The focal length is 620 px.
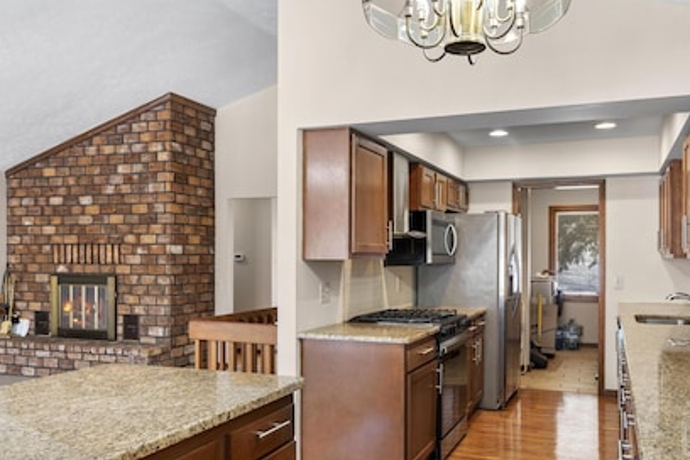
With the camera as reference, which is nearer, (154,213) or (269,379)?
(269,379)

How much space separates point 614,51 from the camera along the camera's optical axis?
283cm

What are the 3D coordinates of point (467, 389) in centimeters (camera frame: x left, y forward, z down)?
(-91, 450, 119)

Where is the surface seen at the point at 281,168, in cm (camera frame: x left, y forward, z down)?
(36, 363, -35)

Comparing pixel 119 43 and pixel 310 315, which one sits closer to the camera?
pixel 310 315

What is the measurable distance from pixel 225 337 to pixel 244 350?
16 cm

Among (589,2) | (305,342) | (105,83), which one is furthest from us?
(105,83)

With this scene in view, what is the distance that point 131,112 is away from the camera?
21.1 feet

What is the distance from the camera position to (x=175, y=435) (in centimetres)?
149

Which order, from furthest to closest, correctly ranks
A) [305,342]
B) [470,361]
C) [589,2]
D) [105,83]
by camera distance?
1. [105,83]
2. [470,361]
3. [305,342]
4. [589,2]

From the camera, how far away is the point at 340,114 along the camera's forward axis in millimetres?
3467

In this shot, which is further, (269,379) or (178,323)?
(178,323)

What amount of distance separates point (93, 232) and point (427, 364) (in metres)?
4.38

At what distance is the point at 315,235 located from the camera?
11.7 feet

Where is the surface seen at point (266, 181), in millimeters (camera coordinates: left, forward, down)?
(822, 6613, -499)

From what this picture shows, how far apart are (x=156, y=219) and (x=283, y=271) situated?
3128 mm

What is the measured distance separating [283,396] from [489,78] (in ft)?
6.33

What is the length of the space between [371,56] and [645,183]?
11.5 feet

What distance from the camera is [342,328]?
12.0 feet

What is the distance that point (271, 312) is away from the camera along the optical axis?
15.2 ft

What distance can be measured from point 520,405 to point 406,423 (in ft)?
7.65

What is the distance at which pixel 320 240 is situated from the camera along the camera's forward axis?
355 centimetres

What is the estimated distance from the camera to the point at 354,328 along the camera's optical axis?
12.1 ft
